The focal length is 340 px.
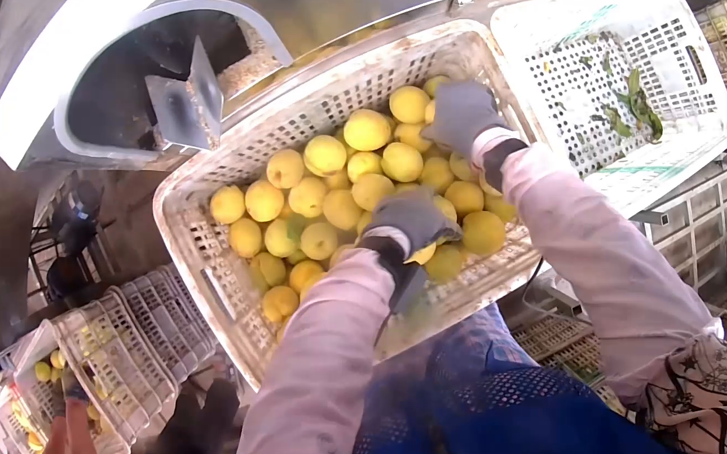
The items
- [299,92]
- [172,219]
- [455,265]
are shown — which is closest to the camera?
[299,92]

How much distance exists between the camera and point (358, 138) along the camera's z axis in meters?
0.56

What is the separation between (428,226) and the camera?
0.42 meters

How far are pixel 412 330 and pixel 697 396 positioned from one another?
0.36m

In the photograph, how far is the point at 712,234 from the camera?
111.6 centimetres

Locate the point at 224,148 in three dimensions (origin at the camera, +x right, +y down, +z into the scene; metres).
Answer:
(-0.189, -0.107, 0.421)

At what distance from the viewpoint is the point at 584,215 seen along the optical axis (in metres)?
0.27

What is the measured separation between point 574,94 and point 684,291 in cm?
62.6

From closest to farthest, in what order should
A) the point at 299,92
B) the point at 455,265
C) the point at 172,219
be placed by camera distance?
the point at 299,92
the point at 172,219
the point at 455,265

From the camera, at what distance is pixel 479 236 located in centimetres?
50.7

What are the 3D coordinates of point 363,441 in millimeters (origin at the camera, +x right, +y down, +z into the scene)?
(-6, 183, 249)

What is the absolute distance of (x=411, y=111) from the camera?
533 mm

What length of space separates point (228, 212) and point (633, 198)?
0.66 meters

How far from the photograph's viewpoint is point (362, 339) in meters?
0.32

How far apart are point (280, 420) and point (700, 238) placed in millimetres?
2085

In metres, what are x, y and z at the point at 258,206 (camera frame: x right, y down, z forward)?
(-0.185, -0.038, 0.573)

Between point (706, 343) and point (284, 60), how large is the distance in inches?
17.30

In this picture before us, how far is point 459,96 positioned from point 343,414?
0.41 m

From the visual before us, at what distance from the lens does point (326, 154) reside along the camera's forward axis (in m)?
0.56

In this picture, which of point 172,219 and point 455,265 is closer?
point 172,219

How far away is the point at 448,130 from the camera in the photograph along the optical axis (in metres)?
0.44

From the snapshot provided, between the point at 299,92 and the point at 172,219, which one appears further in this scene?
the point at 172,219
